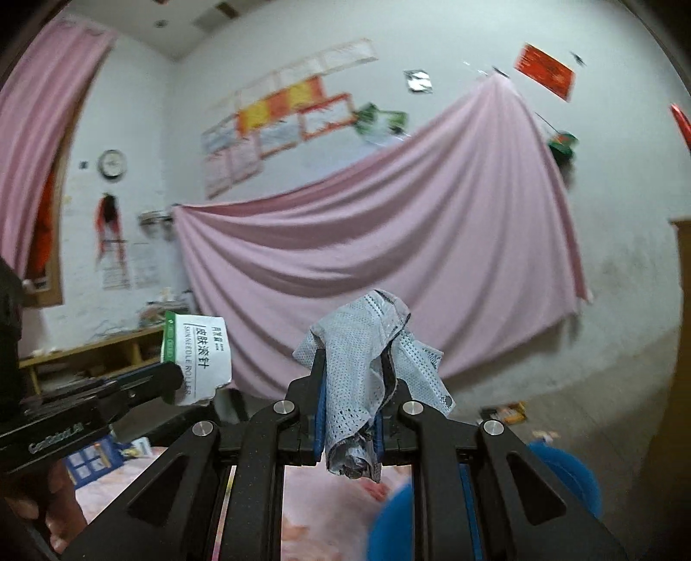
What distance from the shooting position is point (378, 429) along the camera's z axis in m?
0.078

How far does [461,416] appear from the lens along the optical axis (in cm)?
100.0

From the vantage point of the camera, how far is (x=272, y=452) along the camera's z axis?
0.198 feet

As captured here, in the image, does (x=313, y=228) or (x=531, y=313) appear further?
(x=313, y=228)

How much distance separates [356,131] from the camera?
3.426 feet

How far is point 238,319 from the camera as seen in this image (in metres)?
1.171

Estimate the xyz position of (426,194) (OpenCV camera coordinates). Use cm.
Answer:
(32.3, -36.5, 94.8)

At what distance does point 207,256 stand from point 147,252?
0.479 metres

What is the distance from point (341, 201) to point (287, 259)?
1.112 ft

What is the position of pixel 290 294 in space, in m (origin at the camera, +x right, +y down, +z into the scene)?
(-0.231, 0.028, 1.145)

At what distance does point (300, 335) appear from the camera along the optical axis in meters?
1.106

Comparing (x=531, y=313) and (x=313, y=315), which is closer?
(x=531, y=313)

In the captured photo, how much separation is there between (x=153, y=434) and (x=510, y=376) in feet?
5.818

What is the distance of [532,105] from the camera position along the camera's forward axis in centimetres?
76.9

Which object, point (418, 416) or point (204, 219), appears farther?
point (204, 219)

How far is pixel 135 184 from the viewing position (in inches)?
46.49

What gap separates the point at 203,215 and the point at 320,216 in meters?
0.668

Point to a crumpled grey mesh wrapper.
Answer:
(372, 367)
